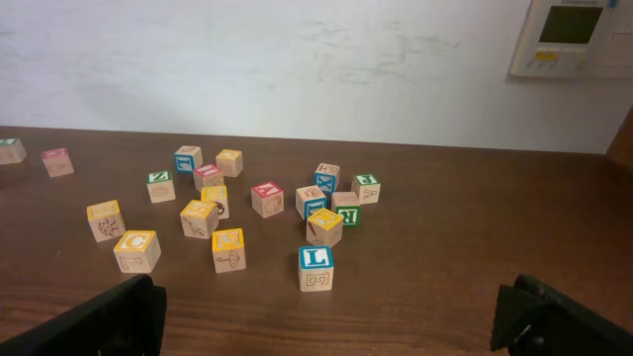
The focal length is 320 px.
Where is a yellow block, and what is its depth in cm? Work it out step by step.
Pixel: (227, 240)
Edges: (212, 241), (242, 238)
Size in the image = √((242 - 212)² + (241 - 238)²) = 30 px
Physical size ≈ 3.0 cm
Depth = focal length × physical size / size in the image = 320 × 3.0 / 30 = 32.0 cm
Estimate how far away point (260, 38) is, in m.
0.548
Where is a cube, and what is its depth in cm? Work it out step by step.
Pixel: (315, 255)
Edges: (316, 246), (316, 291)
Size in the image = 291 - 246 = 45 px
Physical size ≈ 4.2 cm
Depth = focal length × physical size / size in the image = 320 × 4.2 / 45 = 29.9 cm
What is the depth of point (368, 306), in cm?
29.8
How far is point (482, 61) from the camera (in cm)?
55.9
